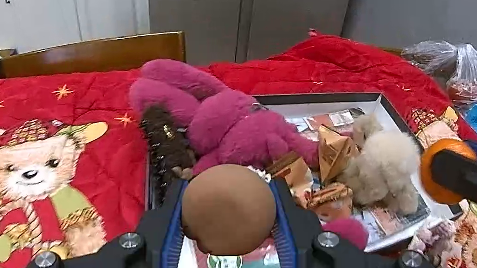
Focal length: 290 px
**How wide do my fingers need to spread to hold the brown ball seen at (x=227, y=202)? Reply in plain English.**
roughly 0.033 metres

**distance from camera to the red bear-print quilt seen at (x=30, y=166)? Reply in plain English.**
The camera is 0.274 metres from the red bear-print quilt seen at (x=30, y=166).

